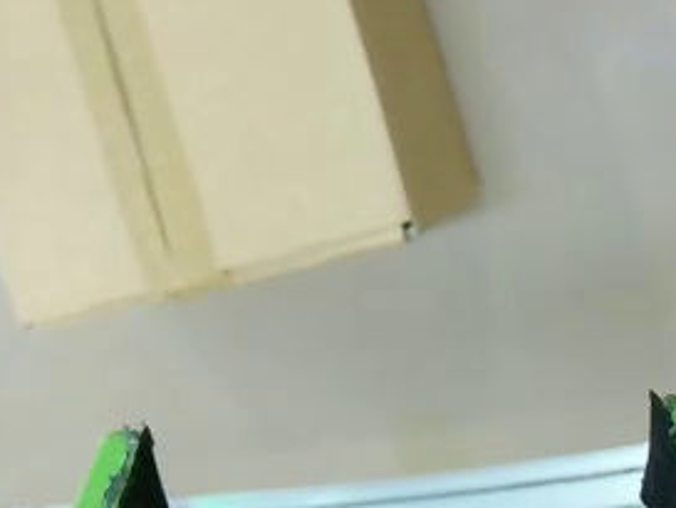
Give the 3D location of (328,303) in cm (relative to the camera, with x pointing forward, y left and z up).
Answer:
(52.8, 0.6, -2.9)

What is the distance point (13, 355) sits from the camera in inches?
25.61

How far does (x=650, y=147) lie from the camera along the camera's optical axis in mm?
431

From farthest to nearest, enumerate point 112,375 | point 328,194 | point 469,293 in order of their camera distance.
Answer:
point 112,375, point 469,293, point 328,194

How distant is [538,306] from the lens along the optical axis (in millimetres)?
475

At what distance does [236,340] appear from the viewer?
56.1 centimetres

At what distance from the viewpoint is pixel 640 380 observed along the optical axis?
46.1cm

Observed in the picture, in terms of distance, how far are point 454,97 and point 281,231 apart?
12.8 centimetres

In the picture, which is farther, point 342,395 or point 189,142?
point 342,395

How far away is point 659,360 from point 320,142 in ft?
0.708

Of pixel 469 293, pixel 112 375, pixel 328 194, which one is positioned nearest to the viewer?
pixel 328 194

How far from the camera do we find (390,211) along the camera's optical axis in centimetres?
38.3

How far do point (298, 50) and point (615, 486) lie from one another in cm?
42.3

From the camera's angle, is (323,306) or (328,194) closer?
(328,194)

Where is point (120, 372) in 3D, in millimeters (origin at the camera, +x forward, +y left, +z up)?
(608, 150, -82)

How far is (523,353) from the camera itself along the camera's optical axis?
0.485m

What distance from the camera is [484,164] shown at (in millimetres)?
470

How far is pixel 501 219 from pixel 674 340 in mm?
112

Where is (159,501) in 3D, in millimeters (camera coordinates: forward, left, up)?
(142, 29, -40)

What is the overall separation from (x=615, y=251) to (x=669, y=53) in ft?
0.346

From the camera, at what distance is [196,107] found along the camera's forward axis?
0.411 meters

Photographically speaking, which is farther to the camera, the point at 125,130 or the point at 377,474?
the point at 377,474

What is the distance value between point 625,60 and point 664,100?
1.10 inches
